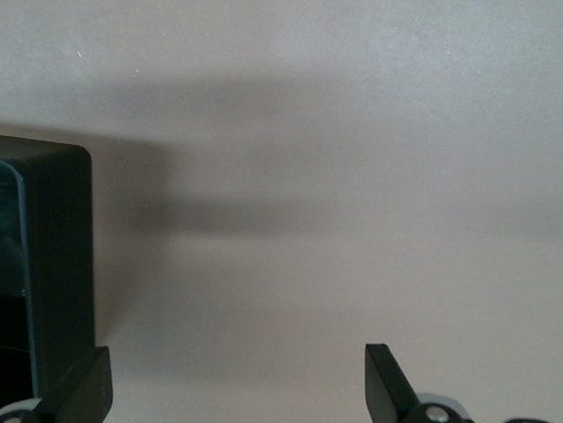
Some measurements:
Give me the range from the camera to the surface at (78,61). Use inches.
13.4 in
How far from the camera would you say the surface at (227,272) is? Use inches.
15.2 in
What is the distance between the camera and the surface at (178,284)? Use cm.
39.5 cm
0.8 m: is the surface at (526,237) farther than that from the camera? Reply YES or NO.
NO
